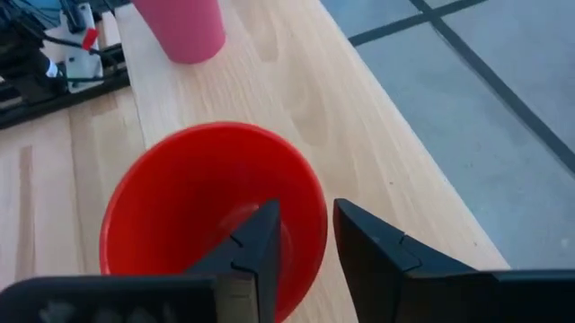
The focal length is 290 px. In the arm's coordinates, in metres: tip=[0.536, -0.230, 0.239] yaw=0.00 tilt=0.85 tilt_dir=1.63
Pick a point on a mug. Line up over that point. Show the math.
Mug: at (207, 187)
Going straight down, the gripper lands at: (314, 214)
Gap right in the picture ≈ -0.053 m
Gap up in the picture ≈ 0.023 m
Picture right, in the arm's axes = (cos(yaw), sin(yaw)) = (cos(0.00), sin(0.00)) = (1.000, 0.000)
Picture up, in the arm's axes = (-sin(yaw), cos(yaw)) = (0.000, 1.000)
Move = gap right × picture right + gap up × picture up = -0.053 × (1.000, 0.000) + 0.023 × (0.000, 1.000) = (-0.053, 0.023) m
New position = tip + move = (0.536, -0.230) + (-0.053, 0.023) = (0.483, -0.207) m
Length of the move = √((-0.053)² + 0.023²) = 0.058 m
Lined up to begin with (within 0.02 m)? 0.058 ≥ 0.02, so no
